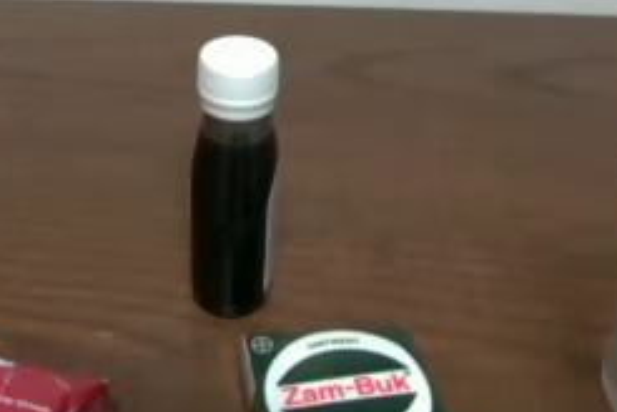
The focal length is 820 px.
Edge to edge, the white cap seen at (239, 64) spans 2.8 centimetres.
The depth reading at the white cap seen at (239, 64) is 29.0 centimetres.
